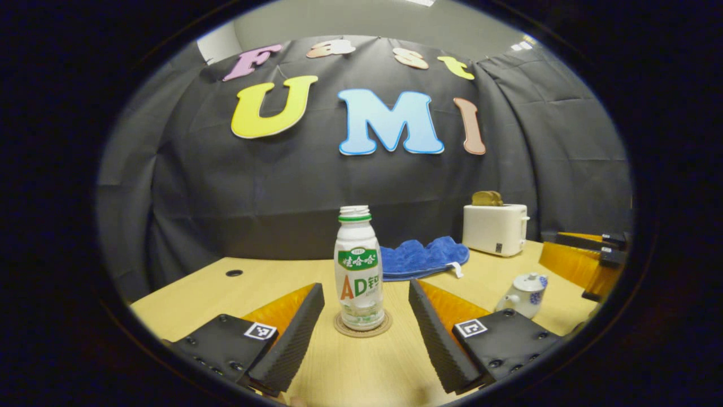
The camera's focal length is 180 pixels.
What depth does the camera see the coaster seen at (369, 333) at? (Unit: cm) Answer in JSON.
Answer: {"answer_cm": 20.5}
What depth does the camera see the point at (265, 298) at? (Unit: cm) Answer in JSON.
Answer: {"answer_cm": 30.1}
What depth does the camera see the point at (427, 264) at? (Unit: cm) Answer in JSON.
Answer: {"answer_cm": 38.8}
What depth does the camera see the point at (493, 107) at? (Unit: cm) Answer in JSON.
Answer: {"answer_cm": 68.1}
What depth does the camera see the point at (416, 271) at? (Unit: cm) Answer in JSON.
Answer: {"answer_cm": 38.0}
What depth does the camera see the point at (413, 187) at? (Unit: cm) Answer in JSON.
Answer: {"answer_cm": 58.9}
